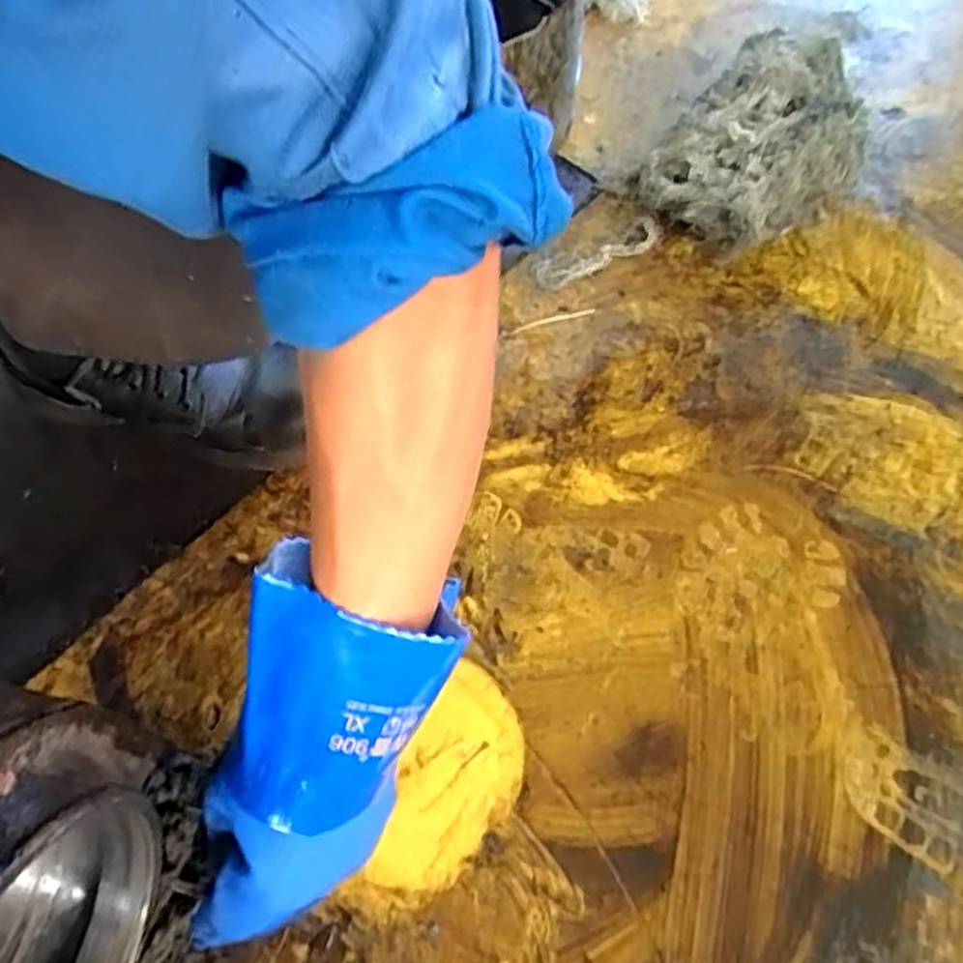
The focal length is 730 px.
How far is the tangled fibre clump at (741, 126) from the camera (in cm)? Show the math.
Edges: (837, 37), (676, 224)
Physical size ≈ 22.8 cm
Apparent size = √((837 − 676)² + (224 − 37)²) = 247 px
Depth = focal length × physical size / apparent size = 730 × 22.8 / 247 = 67.4 cm
